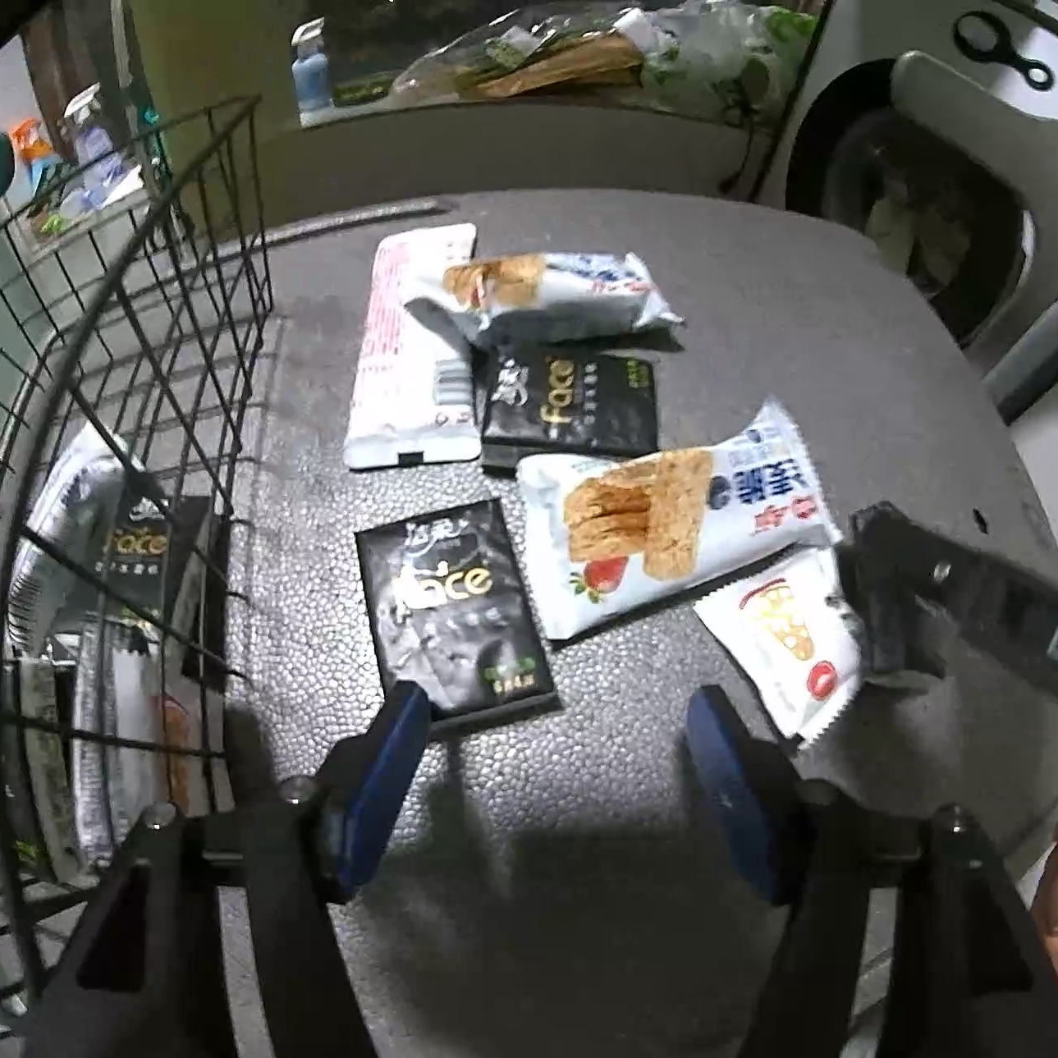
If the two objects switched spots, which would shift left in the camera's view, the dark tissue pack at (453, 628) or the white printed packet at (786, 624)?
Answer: The white printed packet.
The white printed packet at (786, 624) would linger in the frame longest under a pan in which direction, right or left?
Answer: Right.
